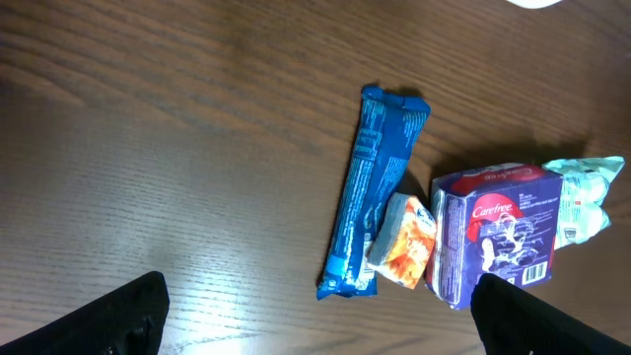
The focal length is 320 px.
What's the approach-axis offset to the purple pack at 494,201 from the fingertips, in metres?
Answer: 0.171
Left or right of the claw is the purple pack at 494,201?
Answer: right
